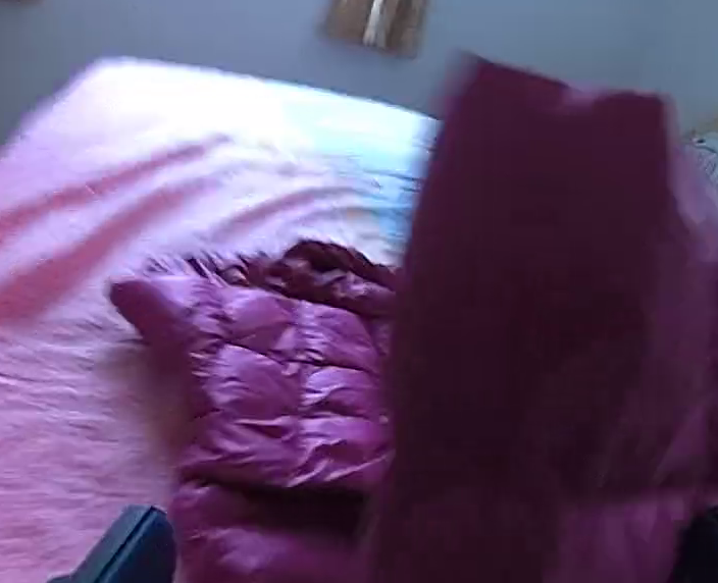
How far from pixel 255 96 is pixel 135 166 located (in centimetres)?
59.6

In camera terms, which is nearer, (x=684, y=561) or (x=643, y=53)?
(x=684, y=561)

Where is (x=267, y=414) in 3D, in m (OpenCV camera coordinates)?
(-0.039, 0.051, 0.258)

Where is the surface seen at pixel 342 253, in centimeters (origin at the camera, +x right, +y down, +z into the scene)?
(-1.1, -2.6, 41.8)

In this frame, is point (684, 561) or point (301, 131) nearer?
point (684, 561)

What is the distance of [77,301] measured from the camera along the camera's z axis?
13.59 inches

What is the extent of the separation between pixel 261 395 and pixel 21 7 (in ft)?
6.710

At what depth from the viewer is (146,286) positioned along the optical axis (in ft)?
1.059

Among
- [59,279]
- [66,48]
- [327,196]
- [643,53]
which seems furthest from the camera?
[643,53]

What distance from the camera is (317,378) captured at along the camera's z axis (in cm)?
29.4

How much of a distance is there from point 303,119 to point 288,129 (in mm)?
110

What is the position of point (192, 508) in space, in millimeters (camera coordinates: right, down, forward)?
(-63, 79, 216)

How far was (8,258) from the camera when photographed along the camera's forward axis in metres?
0.364

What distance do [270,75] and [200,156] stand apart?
1.502 metres

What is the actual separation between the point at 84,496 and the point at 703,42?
7.812 ft

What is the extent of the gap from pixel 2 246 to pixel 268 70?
1797mm

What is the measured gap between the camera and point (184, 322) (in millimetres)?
303

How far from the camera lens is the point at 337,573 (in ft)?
0.679

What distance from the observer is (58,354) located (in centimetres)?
29.7

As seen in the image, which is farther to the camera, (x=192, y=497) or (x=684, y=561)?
(x=192, y=497)

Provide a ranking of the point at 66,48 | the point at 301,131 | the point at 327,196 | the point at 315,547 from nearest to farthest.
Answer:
1. the point at 315,547
2. the point at 327,196
3. the point at 301,131
4. the point at 66,48

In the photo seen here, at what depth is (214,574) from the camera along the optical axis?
192 millimetres

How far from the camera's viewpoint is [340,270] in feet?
1.311
